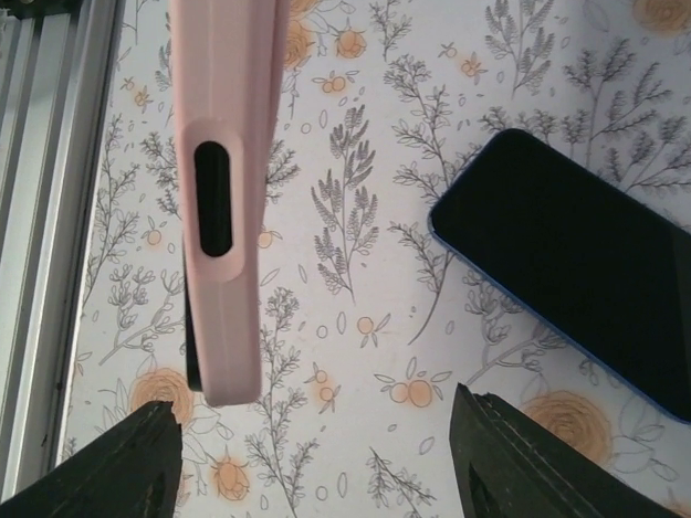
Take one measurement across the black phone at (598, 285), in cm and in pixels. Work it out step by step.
Actual size: about 7.1 cm
Opposite edges: (564, 336), (650, 210)
Apparent size = sqrt((650 - 564)^2 + (336 - 210)^2) = 153 px
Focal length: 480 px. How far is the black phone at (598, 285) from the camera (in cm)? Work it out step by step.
Distance from the camera = focal length * actual size / apparent size = 480 * 7.1 / 153 = 22.3 cm
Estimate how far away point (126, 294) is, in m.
0.282
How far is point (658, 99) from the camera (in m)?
0.232
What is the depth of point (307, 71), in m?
0.282
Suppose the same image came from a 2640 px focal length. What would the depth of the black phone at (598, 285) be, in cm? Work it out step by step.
Distance from the camera = focal length * actual size / apparent size = 2640 * 7.1 / 153 = 122.5 cm
